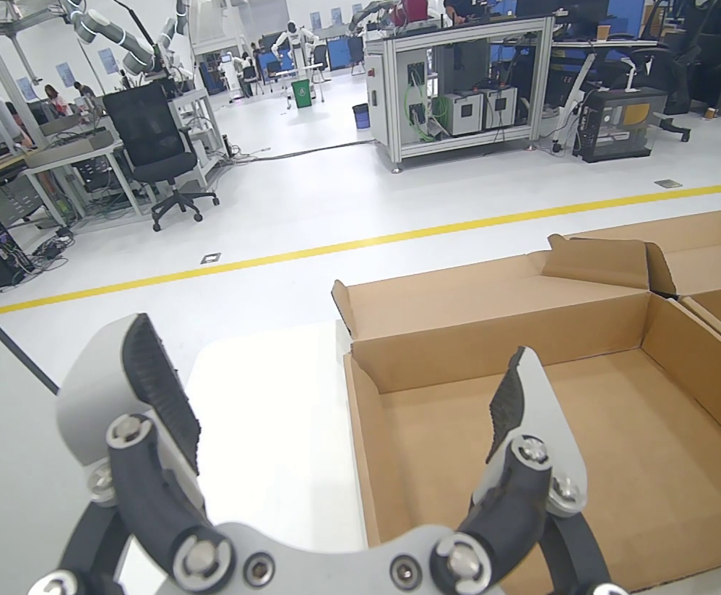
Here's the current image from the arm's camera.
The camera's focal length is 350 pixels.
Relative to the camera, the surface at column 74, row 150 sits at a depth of 2.83 m.
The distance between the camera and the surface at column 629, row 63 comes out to 2.64 m.
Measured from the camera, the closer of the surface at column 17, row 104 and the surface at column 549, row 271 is the surface at column 549, row 271.
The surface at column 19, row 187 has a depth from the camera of 3.14 m.
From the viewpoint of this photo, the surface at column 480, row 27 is 2.54 m away.
